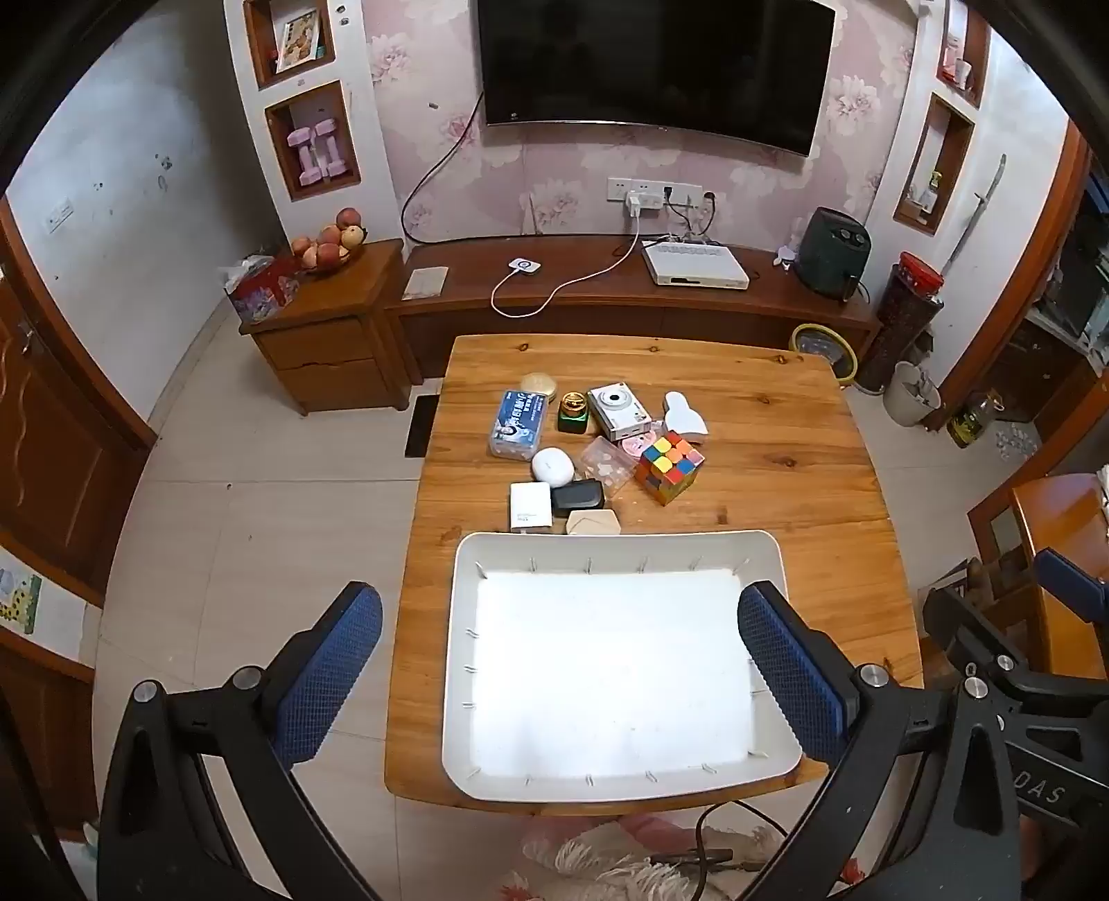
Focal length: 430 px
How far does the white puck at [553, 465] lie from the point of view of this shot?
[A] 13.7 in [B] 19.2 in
[B]
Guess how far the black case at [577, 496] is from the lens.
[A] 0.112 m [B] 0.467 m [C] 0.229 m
[B]
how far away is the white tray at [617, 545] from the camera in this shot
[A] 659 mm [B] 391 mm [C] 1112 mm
[B]
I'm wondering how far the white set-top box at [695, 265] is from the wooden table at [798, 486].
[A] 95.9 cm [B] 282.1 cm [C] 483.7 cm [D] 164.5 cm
[A]
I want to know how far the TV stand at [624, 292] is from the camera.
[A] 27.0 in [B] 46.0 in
[B]
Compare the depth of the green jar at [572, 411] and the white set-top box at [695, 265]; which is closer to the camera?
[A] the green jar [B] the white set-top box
[A]
